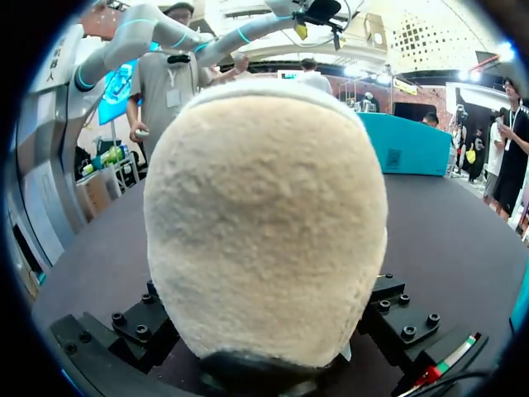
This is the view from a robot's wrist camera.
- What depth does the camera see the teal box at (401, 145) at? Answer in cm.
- Approx. 31.8cm
